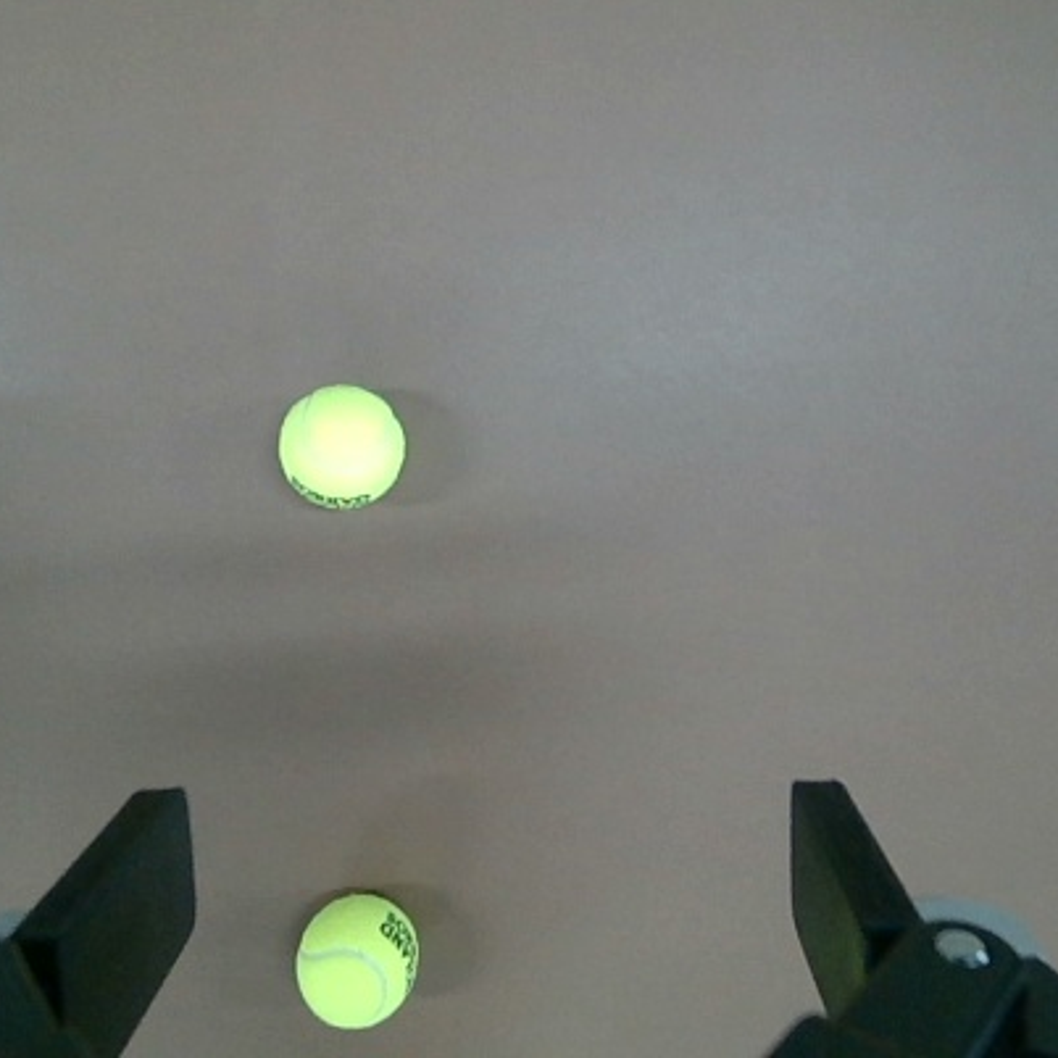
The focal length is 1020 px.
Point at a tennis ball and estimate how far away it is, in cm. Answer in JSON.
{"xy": [356, 964], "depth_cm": 54.0}
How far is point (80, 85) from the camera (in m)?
0.583
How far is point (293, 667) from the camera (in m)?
0.595
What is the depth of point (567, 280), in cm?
59.1
